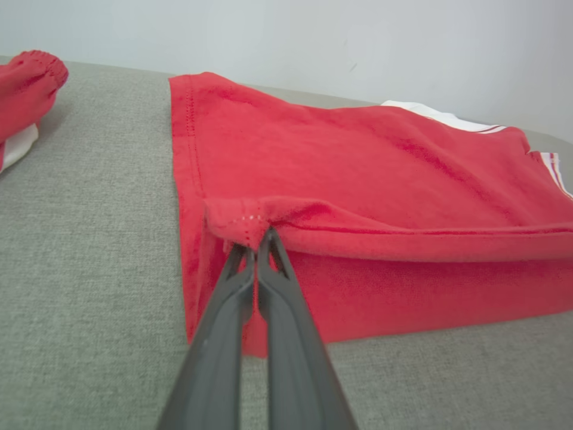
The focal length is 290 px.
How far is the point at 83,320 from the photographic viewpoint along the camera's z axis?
0.115 meters

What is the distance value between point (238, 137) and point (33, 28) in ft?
1.281

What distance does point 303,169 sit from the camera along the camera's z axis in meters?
0.219

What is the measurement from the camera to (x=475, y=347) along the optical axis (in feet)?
0.562

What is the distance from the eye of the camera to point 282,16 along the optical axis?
0.425 meters

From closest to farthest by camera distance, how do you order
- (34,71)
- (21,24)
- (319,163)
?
(34,71), (319,163), (21,24)

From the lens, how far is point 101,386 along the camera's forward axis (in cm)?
10.5

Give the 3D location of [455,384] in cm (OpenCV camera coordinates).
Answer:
(8.4, 8.4, 15.4)

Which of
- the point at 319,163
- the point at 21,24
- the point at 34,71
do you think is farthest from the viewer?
the point at 21,24

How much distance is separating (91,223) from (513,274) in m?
0.260

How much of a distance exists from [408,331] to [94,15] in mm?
510

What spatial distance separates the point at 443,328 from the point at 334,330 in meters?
0.067

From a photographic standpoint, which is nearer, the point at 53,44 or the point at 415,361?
the point at 415,361

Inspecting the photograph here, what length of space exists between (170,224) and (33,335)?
3.06 inches

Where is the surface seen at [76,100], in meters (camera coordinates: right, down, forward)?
(-0.171, -0.094, 0.212)

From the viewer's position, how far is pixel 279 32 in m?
0.440

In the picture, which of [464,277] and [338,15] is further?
[338,15]

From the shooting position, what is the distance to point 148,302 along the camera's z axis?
0.128 meters

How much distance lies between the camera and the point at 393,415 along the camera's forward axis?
13.6 centimetres

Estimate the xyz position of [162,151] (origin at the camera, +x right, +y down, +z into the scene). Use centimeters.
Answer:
(-8.7, -4.4, 19.3)

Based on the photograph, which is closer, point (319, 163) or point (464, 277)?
point (464, 277)

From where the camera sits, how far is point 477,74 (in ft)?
1.917

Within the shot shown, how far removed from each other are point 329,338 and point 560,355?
152 mm
